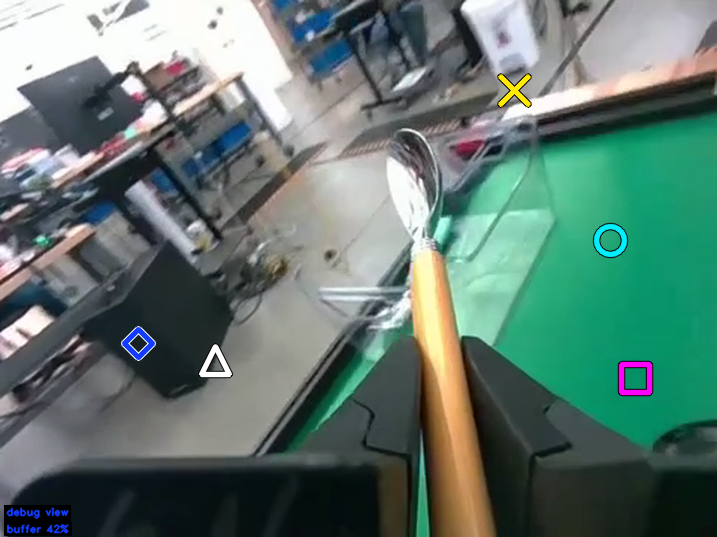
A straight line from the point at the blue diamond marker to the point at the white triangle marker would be 0.41 meters long.
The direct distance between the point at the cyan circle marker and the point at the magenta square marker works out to 0.16 meters.
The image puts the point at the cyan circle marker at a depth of 0.42 meters.
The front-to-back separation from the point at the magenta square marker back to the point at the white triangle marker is 2.25 meters.
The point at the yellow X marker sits 3.29 meters from the camera.
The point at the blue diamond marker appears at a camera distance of 2.28 meters.
